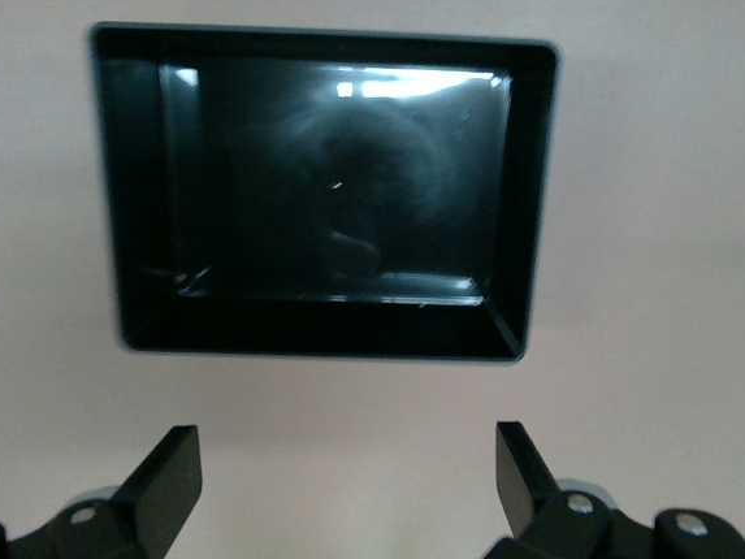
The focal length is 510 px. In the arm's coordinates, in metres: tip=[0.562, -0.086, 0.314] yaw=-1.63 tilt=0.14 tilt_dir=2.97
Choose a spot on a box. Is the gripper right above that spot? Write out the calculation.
Box: at (535, 195)
Spot straight below the gripper: (371, 226)
Error right in the picture ≈ 0.127 m
Error up in the picture ≈ 0.040 m
Picture right, in the arm's axes = (cos(yaw), sin(yaw)) = (cos(-1.63), sin(-1.63)) = (-0.059, -0.998)
Picture up, in the arm's axes = (-sin(yaw), cos(yaw)) = (0.998, -0.059)
Move = error right × picture right + error up × picture up = 0.127 × (-0.059, -0.998) + 0.040 × (0.998, -0.059) = (0.032, -0.129) m
New position = tip + move = (0.562, -0.086) + (0.032, -0.129) = (0.594, -0.215) m
Length of the move = √(0.032² + (-0.129)²) = 0.133 m
Lined up (within 0.02 m)? 0.133 ≥ 0.02, so no
